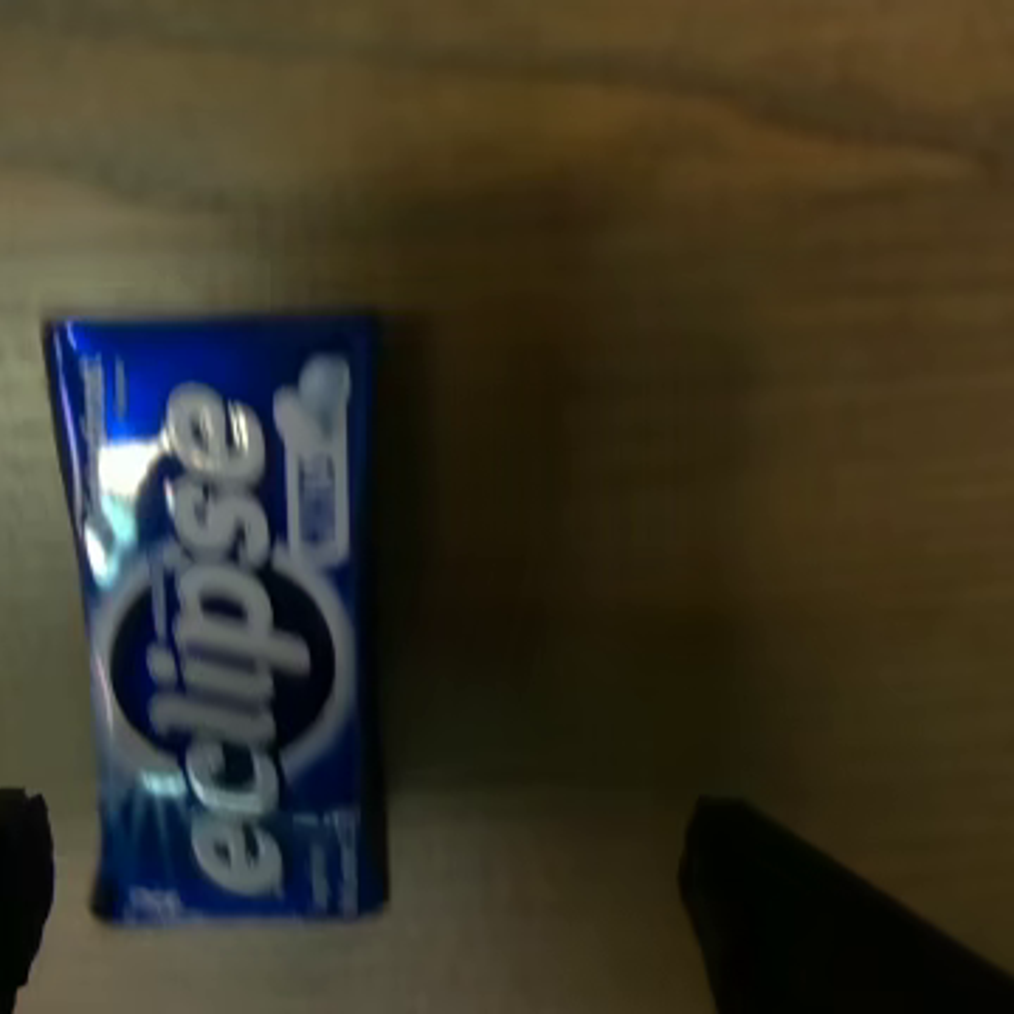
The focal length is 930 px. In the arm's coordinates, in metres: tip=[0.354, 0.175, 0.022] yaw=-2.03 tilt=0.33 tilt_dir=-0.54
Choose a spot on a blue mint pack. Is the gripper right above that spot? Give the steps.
Blue mint pack: at (232, 663)
Going straight down, the gripper lands at: (379, 756)
Gap right in the image ~ -0.017 m
Gap up in the image ~ 0.012 m
Image right, in the arm's axes = (cos(yaw), sin(yaw)) = (cos(-2.03), sin(-2.03)) = (-0.443, -0.896)
Image up, in the arm's axes = (-sin(yaw), cos(yaw)) = (0.896, -0.443)
Move = gap right * image right + gap up * image up = -0.017 * (-0.443, -0.896) + 0.012 * (0.896, -0.443) = (0.018, 0.010) m
New position = tip + move = (0.354, 0.175) + (0.018, 0.010) = (0.372, 0.185) m
Distance to move = sqrt(0.018**2 + 0.010**2) = 0.021 m
Lined up (within 0.02 m)? 0.021 >= 0.02, so no
